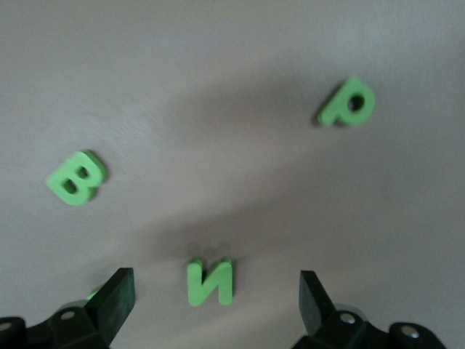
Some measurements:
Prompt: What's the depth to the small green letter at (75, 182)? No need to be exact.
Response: 17 centimeters

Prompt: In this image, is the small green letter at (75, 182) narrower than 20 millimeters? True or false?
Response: false

